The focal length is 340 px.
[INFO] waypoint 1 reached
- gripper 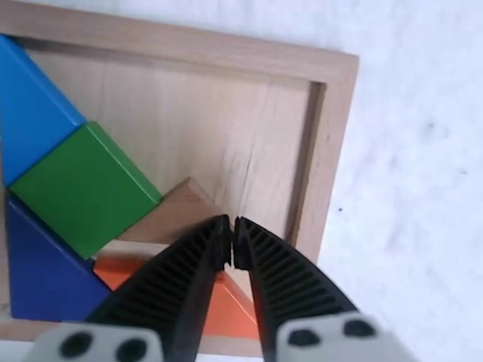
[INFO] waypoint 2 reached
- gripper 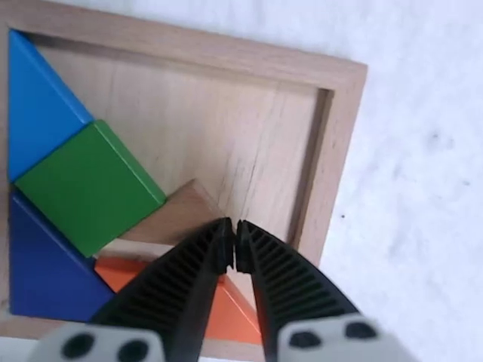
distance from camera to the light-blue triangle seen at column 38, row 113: 4.1 inches.
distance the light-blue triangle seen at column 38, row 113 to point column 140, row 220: 1.8 inches.
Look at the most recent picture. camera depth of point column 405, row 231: 5.3 inches.
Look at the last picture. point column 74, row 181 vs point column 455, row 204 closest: Point column 74, row 181.
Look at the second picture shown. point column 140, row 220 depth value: 4.6 inches.
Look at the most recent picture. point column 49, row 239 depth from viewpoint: 4.6 inches.
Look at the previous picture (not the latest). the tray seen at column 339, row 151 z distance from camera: 4.6 inches.
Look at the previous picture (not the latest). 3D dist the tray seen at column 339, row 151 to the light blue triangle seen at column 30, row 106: 3.9 inches.
